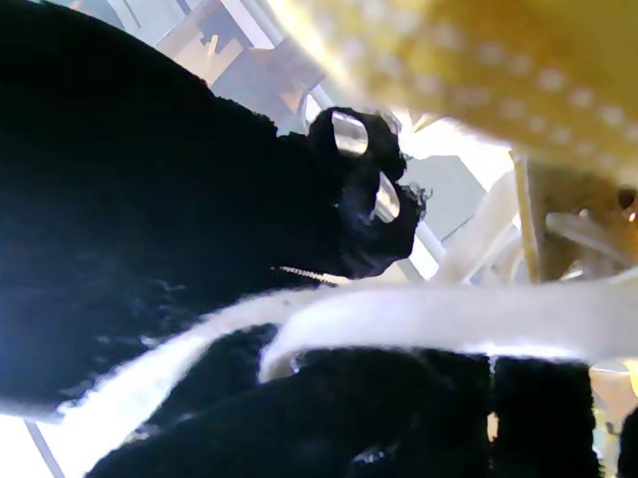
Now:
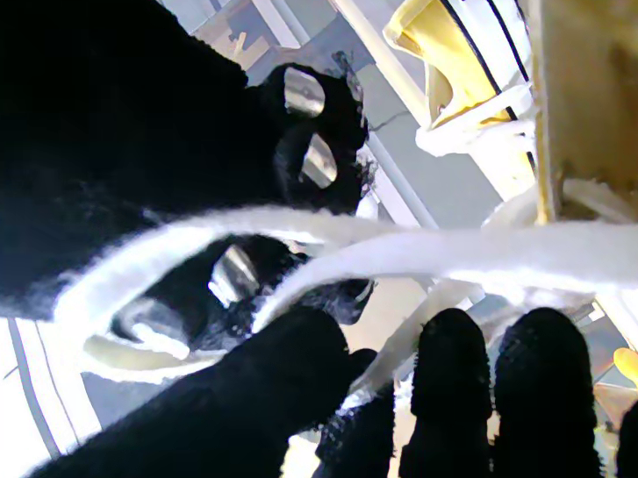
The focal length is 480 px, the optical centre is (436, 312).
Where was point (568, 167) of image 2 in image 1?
[549, 202]
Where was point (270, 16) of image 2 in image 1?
[240, 15]
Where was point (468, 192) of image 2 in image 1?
[452, 187]
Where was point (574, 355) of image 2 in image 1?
[567, 378]
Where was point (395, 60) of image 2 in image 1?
hidden
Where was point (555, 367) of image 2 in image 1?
[550, 392]
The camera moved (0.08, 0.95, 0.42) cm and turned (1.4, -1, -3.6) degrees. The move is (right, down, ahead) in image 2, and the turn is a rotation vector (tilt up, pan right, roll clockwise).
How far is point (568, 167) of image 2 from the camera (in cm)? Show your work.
In image 1: (549, 202)
Lens distortion: small
Corrected for the turn = (549, 202) rotated by (-1.4, 1, 3.6) degrees = (564, 221)
Parallax in y = 221 − 167 = 54 px
Pixels from centre = 221 − 312 = -91 px
Depth = (focal length × move down − pixels from centre × move ahead) / parallax = (480 × 0.95 − (-91) × 0.42) / 54 = (456 − (-38.22)) / 54 = 494.22 / 54 = 9.2 cm
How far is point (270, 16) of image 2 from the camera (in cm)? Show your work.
In image 1: (240, 15)
Lens distortion: small
Corrected for the turn = (240, 15) rotated by (-1.4, 1, 3.6) degrees = (271, 22)
Parallax in y = 22 − 16 = 6 px, too small to triangulate
Depth by eye ≈ 74.0 cm
